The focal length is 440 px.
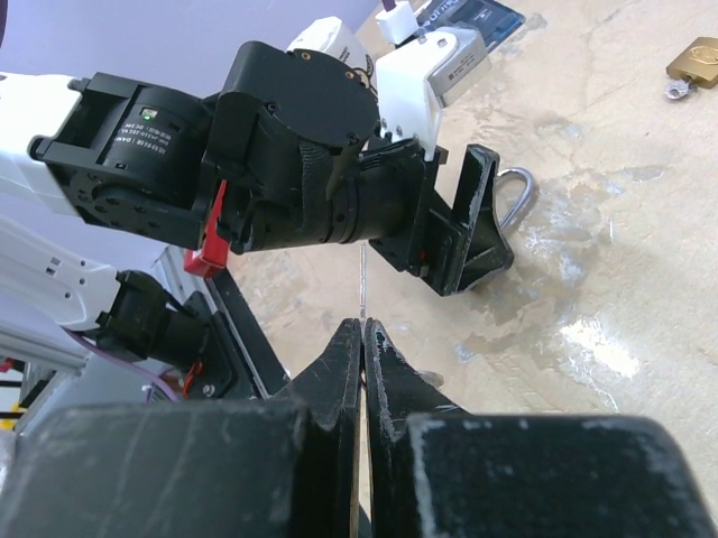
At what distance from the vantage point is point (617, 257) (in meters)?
0.306

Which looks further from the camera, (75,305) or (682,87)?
(75,305)

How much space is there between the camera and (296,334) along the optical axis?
476 millimetres

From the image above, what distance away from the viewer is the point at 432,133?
258 mm

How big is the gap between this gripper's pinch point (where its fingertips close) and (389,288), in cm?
27.5

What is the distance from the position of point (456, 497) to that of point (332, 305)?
43.5cm

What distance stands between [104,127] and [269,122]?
79 millimetres

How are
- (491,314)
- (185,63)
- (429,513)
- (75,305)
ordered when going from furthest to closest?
1. (185,63)
2. (75,305)
3. (491,314)
4. (429,513)

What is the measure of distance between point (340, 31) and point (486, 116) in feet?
0.641

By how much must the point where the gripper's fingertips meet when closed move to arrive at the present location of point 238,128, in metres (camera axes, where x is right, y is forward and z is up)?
(-0.056, 0.044, 0.083)

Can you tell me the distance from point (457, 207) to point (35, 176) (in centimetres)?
22.7

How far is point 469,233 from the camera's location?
280 mm

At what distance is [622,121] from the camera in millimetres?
352

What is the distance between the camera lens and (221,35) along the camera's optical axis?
2.173 ft

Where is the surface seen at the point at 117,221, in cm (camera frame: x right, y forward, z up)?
(-12.1, 21.2, 2.6)

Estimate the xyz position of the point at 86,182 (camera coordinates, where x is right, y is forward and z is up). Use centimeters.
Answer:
(-12.4, 19.3, 4.1)

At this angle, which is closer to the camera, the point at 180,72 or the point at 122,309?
the point at 122,309

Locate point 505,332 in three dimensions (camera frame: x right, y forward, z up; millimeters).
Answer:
(104, 332, -43)

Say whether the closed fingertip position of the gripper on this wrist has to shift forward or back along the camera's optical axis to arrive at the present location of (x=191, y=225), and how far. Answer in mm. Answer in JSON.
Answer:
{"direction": "forward", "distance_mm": 53}

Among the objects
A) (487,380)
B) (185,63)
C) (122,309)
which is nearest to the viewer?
(487,380)

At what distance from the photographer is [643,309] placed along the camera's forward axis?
28.1cm

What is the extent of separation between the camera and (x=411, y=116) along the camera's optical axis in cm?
26.1

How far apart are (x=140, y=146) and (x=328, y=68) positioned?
0.293ft

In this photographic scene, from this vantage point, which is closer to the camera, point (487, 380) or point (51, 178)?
point (51, 178)

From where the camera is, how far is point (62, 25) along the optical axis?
0.574 meters

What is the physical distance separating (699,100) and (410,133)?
228mm

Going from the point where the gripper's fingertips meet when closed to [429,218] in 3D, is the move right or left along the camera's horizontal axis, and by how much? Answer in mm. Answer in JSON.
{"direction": "right", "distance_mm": 42}
